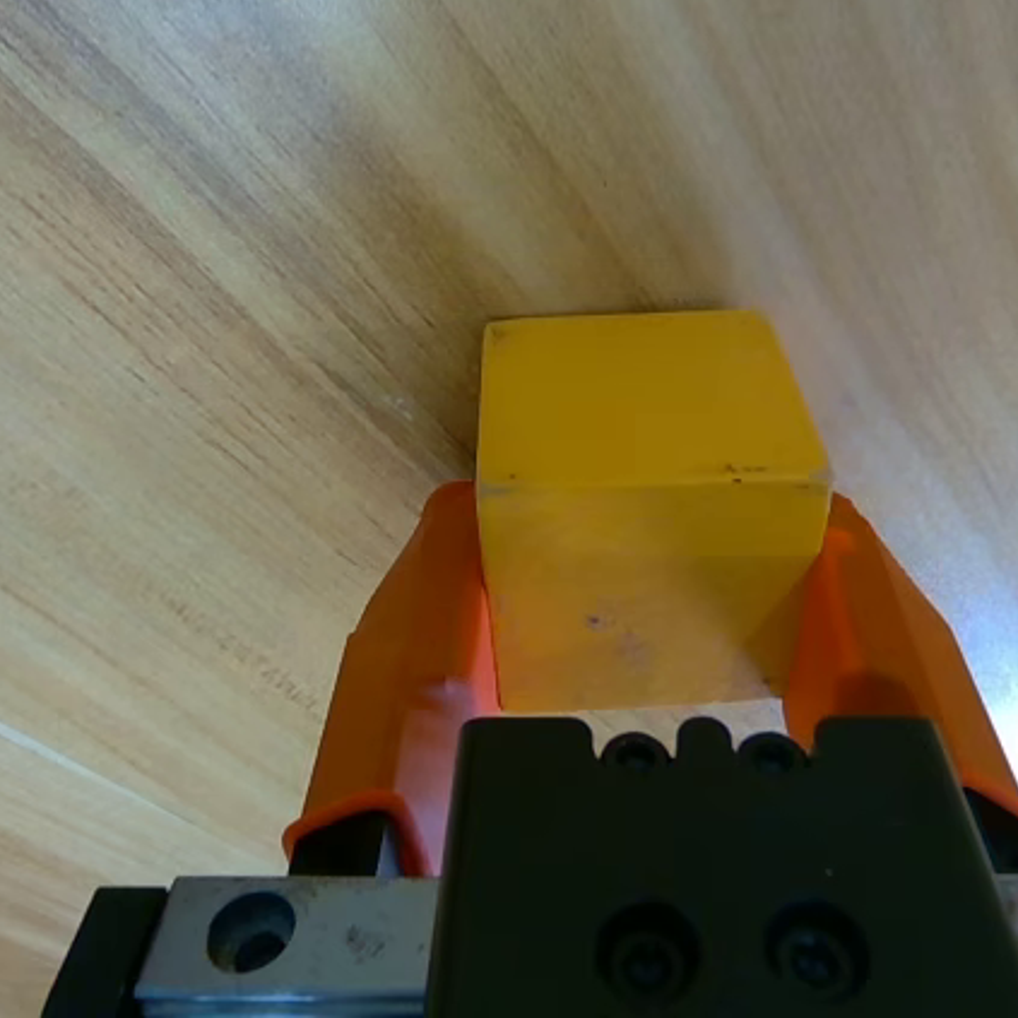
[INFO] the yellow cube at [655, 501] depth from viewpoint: 11 centimeters.
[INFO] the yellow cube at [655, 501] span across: 4 centimeters.
